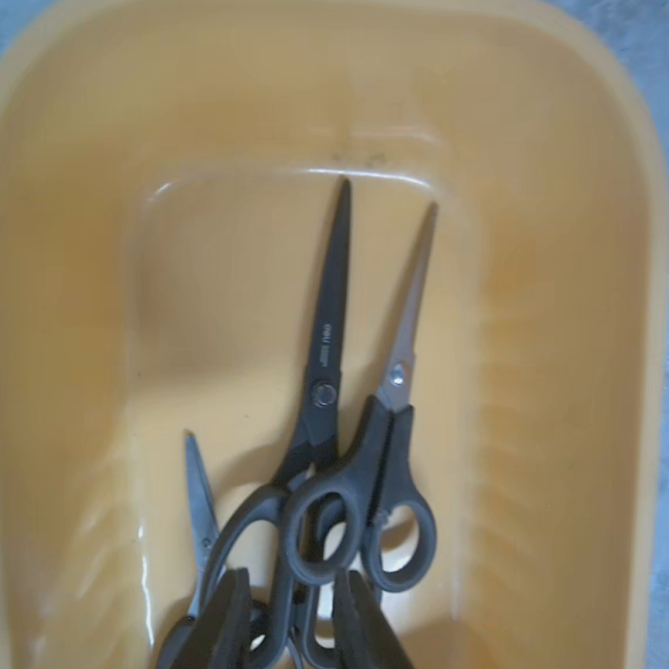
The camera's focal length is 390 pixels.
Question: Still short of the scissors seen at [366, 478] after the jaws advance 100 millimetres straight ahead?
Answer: no

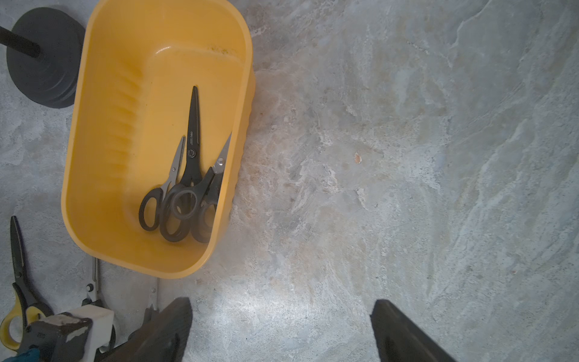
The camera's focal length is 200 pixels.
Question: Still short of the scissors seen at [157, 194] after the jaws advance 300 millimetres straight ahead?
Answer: no

